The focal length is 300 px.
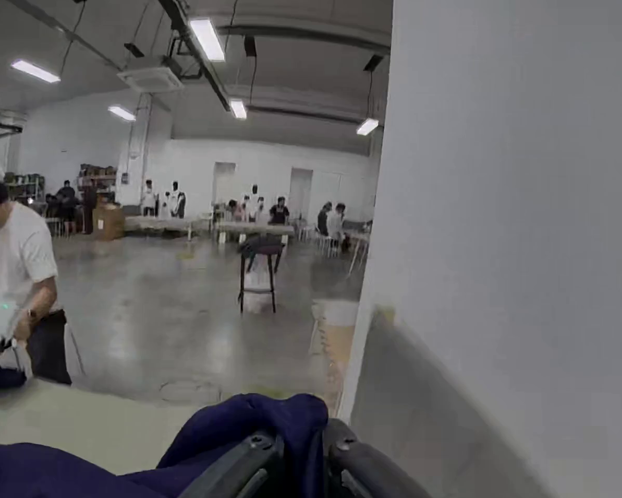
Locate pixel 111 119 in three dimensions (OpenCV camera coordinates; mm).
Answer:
(-5208, -3641, 6361)

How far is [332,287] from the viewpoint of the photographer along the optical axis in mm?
4230

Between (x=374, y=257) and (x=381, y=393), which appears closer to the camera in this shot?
(x=381, y=393)

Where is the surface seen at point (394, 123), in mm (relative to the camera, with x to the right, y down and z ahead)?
(321, -494, 1078)

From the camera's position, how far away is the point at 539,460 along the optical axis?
0.240 m

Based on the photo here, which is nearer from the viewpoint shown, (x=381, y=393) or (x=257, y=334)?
(x=381, y=393)

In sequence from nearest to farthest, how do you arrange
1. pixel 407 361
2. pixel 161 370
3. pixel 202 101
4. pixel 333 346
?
pixel 407 361, pixel 161 370, pixel 333 346, pixel 202 101

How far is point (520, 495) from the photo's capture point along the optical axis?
199mm

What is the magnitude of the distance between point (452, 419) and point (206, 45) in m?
4.826

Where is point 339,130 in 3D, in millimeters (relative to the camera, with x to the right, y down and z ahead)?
(723, -3095, 7373)

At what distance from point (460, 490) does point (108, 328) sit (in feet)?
9.164

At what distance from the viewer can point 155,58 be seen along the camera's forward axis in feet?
13.180

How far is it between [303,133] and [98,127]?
5528mm

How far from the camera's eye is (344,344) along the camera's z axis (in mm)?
2373

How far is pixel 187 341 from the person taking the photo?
2.193 meters

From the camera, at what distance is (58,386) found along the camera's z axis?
0.701 meters

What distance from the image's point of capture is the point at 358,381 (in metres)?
0.779

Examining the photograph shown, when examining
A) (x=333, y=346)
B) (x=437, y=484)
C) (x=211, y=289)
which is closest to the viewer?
(x=437, y=484)

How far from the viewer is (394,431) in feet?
1.705

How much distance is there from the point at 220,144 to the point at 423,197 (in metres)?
7.059

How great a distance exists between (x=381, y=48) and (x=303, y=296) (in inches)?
152.39

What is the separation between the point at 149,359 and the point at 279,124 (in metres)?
6.605
